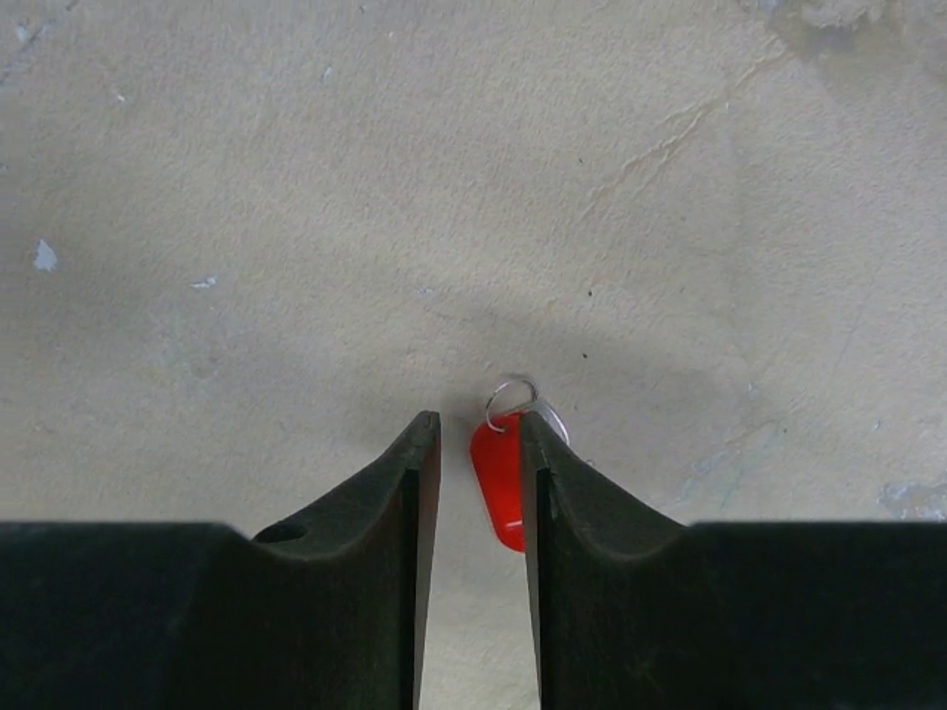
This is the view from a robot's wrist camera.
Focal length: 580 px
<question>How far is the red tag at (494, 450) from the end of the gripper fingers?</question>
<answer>1.9 centimetres.</answer>
